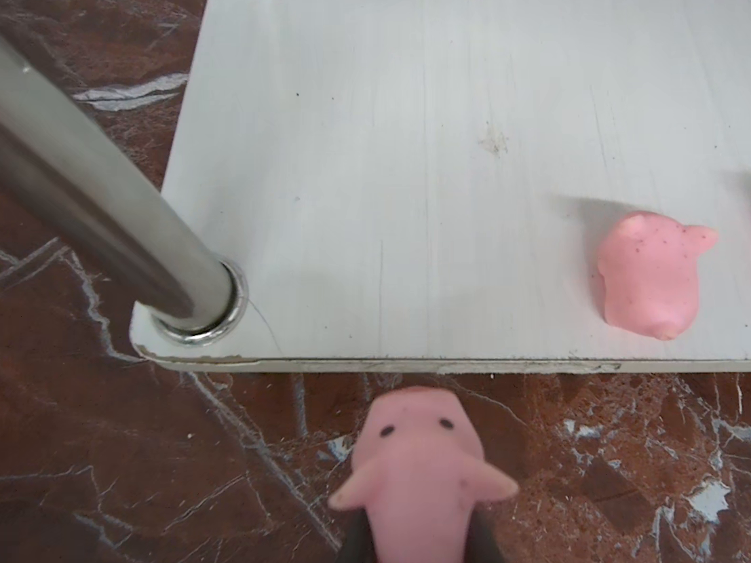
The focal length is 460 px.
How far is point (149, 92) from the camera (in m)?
0.269
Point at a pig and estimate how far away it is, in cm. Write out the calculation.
Pixel: (650, 250)
Edges: (634, 332), (665, 216)
Span in pixels = √((665 - 634)² + (332 - 216)²) = 120 px
Physical span ≈ 3.9 cm
Depth = focal length × physical span / span in pixels = 460 × 3.9 / 120 = 14.9 cm
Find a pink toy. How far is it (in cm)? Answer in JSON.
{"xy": [420, 479], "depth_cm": 8.2}
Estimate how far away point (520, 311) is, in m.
0.169
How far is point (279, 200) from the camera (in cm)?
17.6
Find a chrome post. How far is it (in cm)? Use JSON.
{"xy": [22, 117], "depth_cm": 7.0}
